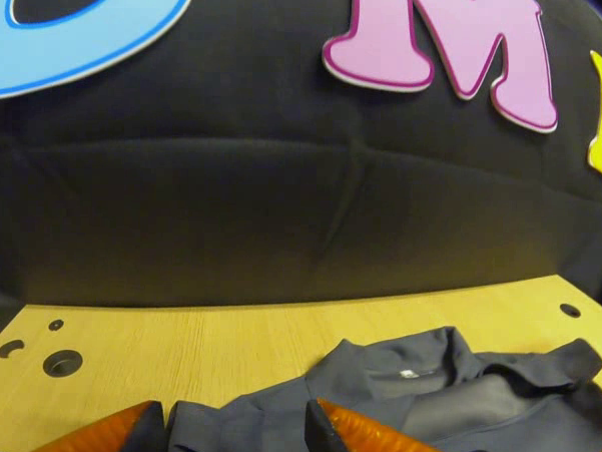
How do pixel column 333, row 228 and pixel column 174, row 211 compare, which is closer to the camera?

Pixel column 174, row 211.

How much is the distance from pixel column 333, row 228 to pixel column 228, row 47?

0.235m.

How far does the camera sit from pixel column 228, row 47?

0.227m.

Depth of pixel column 84, row 342 from the viewer?

0.302m.

